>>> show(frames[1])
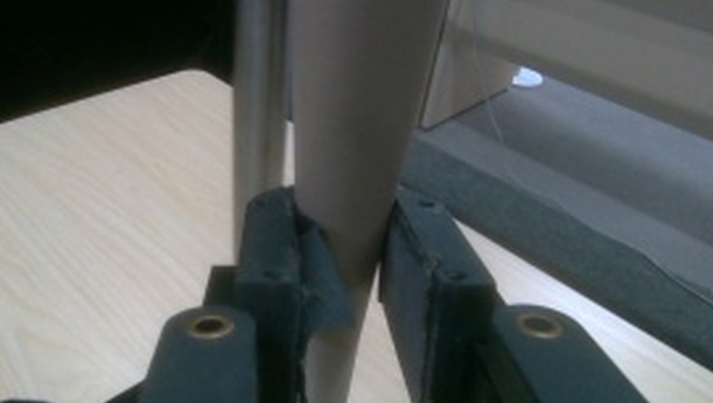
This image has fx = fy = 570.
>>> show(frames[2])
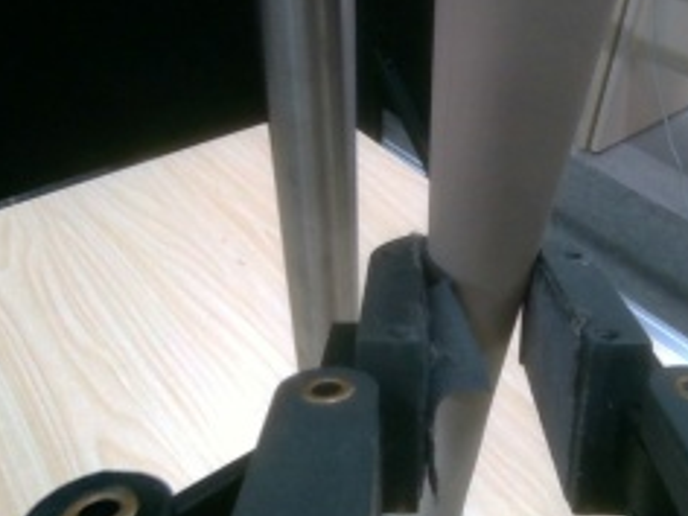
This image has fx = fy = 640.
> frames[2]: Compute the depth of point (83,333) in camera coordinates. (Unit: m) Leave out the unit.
0.485
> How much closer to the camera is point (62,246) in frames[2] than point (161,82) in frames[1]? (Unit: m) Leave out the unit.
0.125
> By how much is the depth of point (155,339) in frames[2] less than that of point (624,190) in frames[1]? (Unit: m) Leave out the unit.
1.497
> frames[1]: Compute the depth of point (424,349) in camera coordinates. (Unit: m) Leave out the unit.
0.079
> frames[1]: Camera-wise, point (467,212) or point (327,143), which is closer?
point (327,143)
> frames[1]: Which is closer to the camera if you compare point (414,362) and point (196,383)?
point (196,383)
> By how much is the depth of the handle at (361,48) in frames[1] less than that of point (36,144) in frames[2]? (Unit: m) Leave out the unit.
0.834
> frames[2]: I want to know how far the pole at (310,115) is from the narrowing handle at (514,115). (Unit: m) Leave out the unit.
0.064
